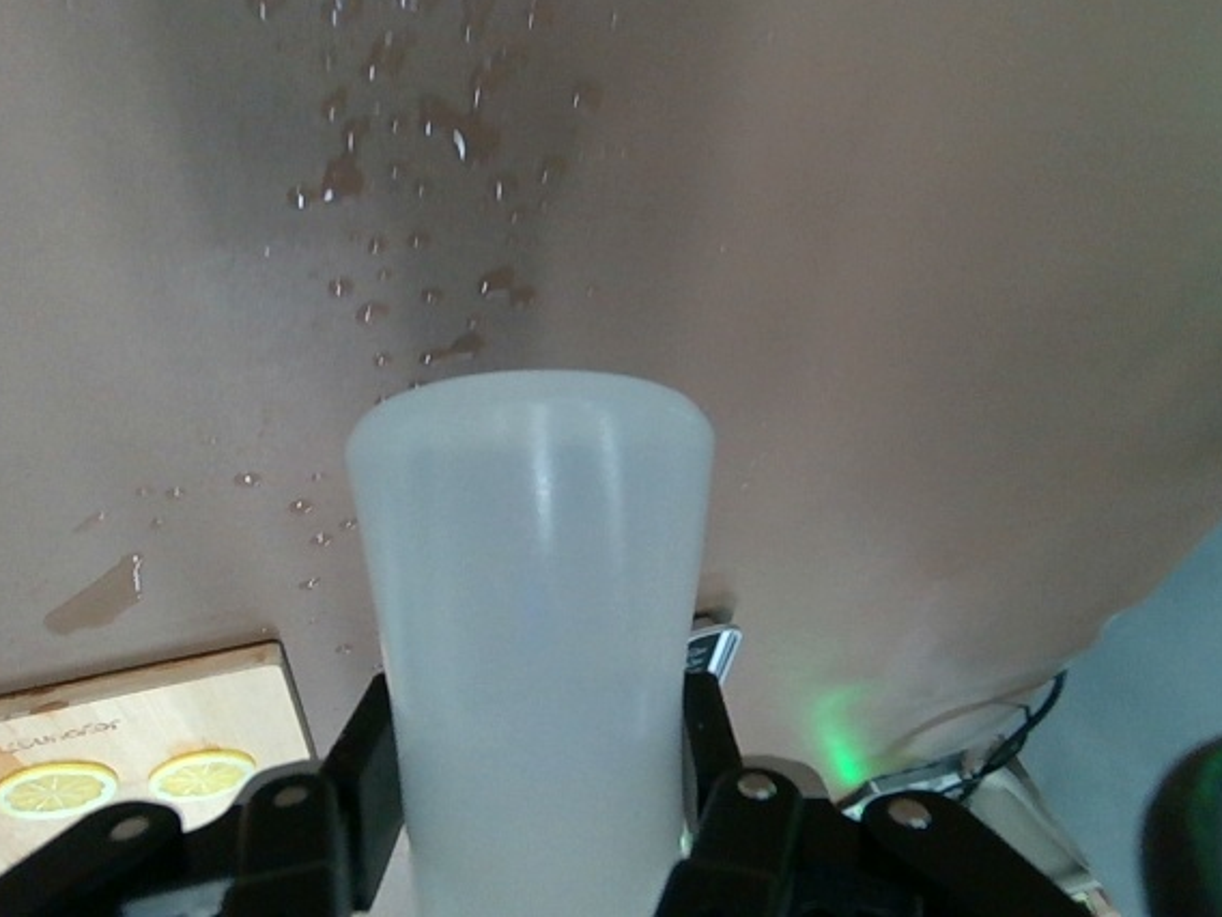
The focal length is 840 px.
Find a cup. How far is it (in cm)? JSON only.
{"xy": [532, 502], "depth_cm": 13.2}
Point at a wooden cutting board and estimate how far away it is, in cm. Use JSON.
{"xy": [130, 722], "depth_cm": 44.4}
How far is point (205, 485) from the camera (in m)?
0.367
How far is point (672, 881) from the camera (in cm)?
8.9
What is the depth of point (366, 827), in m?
0.122
